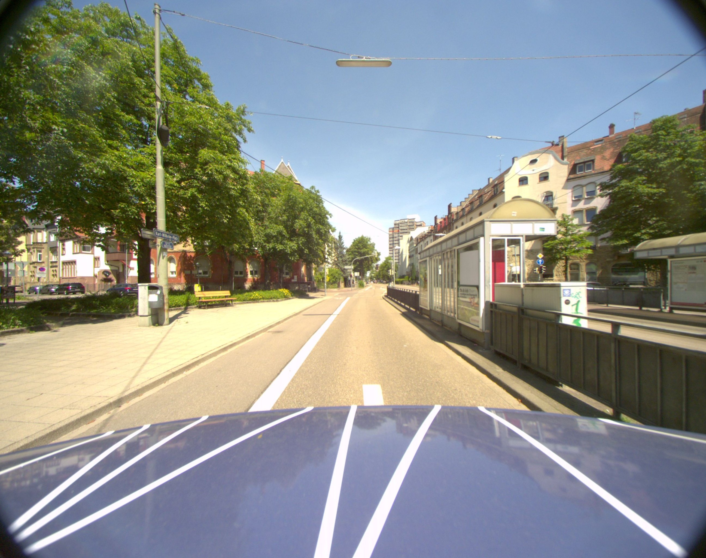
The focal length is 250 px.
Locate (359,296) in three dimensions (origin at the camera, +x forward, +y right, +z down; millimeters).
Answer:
(27129, 586, 1581)

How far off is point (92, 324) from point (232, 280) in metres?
26.0

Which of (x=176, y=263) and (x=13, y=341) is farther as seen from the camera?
(x=176, y=263)

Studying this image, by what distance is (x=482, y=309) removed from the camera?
4.84 m

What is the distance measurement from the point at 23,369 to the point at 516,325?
8.42 m

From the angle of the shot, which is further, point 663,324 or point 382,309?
point 382,309

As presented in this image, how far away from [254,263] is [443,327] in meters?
33.4

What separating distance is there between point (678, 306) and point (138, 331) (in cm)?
1892

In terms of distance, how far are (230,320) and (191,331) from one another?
210cm

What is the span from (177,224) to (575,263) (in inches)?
1748

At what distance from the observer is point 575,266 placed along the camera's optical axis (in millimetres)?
33508

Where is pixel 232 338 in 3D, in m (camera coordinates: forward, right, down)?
(7.05, -3.47, 1.62)

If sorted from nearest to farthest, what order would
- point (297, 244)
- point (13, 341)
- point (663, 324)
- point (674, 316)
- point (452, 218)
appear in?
point (13, 341) → point (663, 324) → point (674, 316) → point (297, 244) → point (452, 218)

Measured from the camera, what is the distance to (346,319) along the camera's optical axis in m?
10.8

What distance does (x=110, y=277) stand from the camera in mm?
40976

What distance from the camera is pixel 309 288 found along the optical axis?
36.0 m

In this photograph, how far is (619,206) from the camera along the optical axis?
19.3 meters

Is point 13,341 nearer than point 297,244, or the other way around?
point 13,341

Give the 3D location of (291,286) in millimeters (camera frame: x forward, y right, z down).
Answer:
(38067, -9702, 726)

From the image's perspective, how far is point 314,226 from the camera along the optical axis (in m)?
20.5

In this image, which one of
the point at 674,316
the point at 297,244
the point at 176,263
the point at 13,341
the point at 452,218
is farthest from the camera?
the point at 452,218

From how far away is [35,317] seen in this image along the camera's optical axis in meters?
6.97

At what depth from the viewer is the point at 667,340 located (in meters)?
6.49
